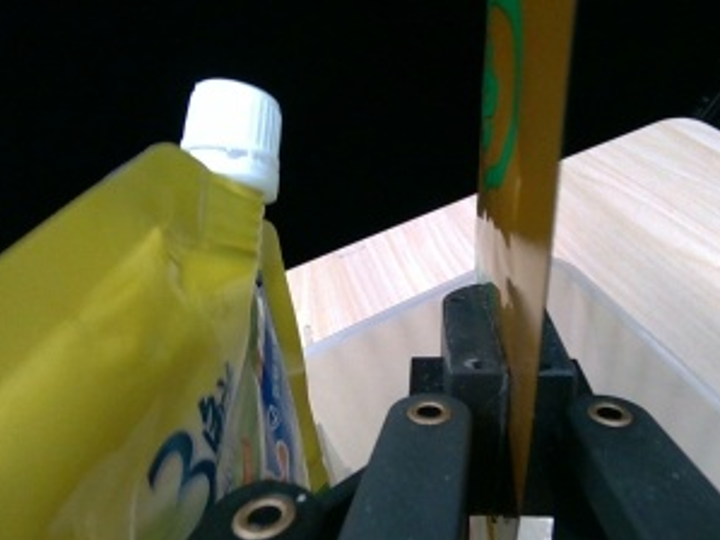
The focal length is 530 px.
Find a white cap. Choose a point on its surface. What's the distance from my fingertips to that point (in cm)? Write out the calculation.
Where the fingertips would meet: pixel (476, 320), depth ≈ 11.2 cm
White cap: pixel (232, 131), depth ≈ 10.7 cm
Forward = object depth - fingertip depth = 10.7 - 11.2 = -0.5 cm
Right of the fingertips ≈ -5.0 cm
Down from the fingertips ≈ -3.9 cm
Total distance = sqrt(forward^2 + right^2 + down^2) = sqrt((-0.5)^2 + (-5.0)^2 + (-3.9)^2) = 6.4 cm
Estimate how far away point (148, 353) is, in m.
0.08
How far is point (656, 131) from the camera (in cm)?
42.7
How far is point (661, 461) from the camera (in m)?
0.06
